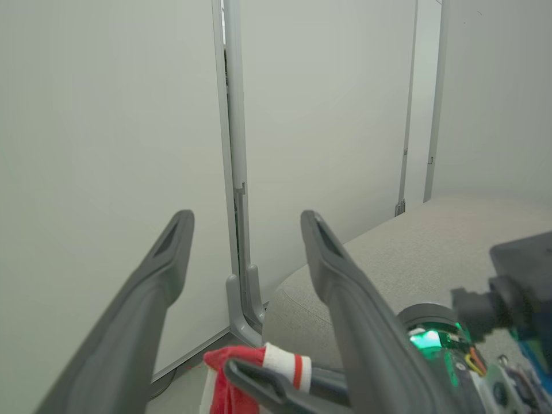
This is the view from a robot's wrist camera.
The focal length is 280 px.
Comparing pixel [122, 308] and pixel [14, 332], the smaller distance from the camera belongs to pixel [122, 308].
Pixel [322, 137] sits 980 mm from the camera.
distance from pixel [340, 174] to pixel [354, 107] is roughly 257 mm
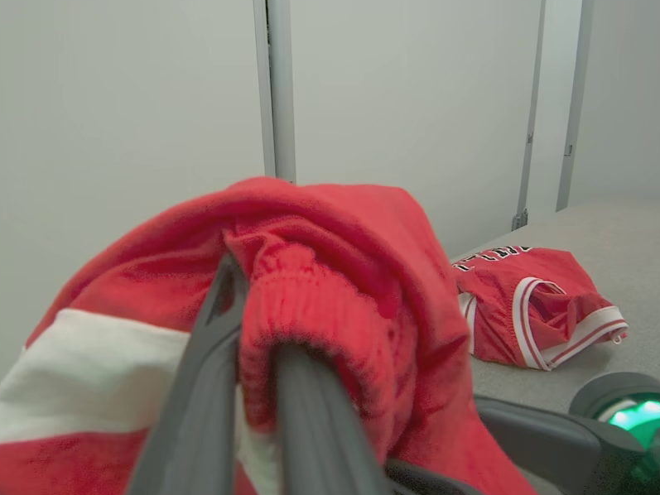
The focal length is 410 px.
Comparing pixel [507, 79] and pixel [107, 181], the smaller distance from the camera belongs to pixel [107, 181].
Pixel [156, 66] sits 558 mm from the camera.
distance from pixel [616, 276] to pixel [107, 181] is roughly 787 mm
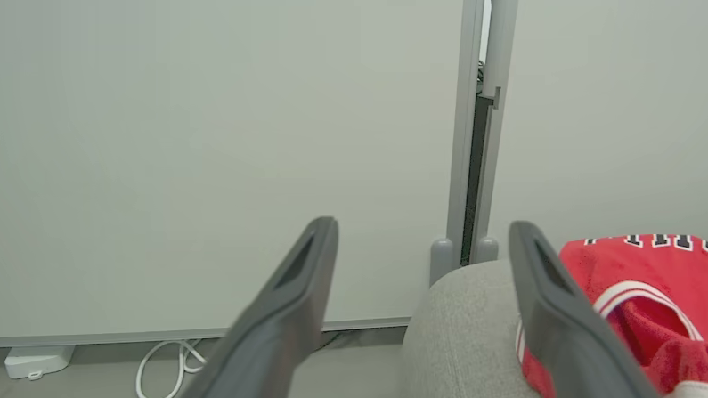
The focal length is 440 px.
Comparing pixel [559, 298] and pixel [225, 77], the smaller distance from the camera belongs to pixel [559, 298].
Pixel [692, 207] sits 716 mm from the camera.
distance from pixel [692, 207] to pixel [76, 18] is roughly 1012 mm
